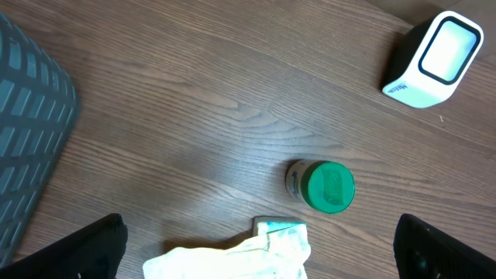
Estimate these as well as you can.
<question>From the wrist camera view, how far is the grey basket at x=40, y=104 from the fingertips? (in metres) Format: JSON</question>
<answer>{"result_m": 0.243}</answer>
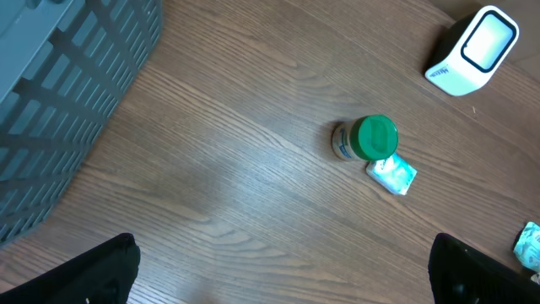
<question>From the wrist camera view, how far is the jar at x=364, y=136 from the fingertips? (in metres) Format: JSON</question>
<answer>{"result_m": 0.318}</answer>
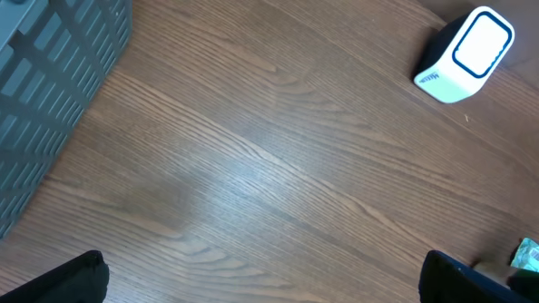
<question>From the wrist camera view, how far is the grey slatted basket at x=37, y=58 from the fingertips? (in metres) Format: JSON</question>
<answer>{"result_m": 0.201}</answer>
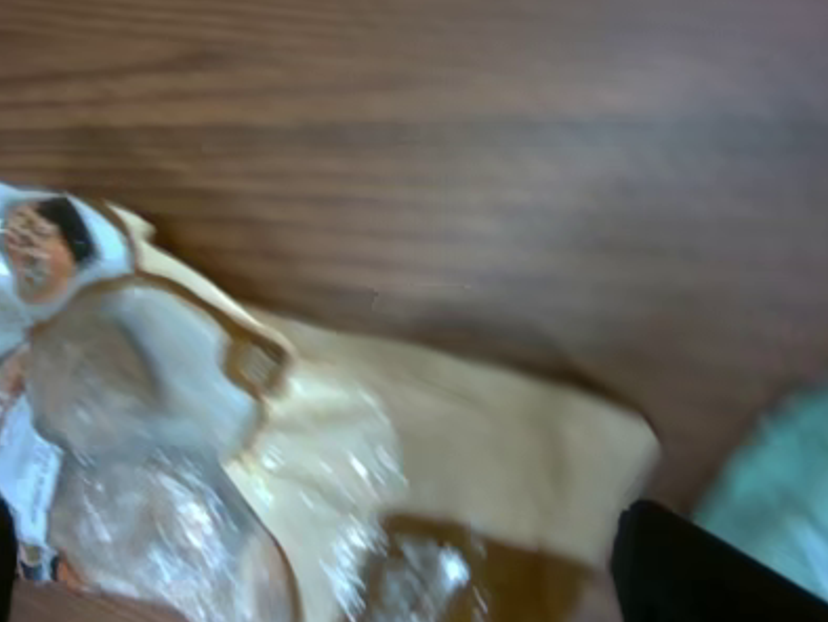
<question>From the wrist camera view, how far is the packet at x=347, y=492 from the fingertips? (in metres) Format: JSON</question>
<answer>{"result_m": 0.096}</answer>
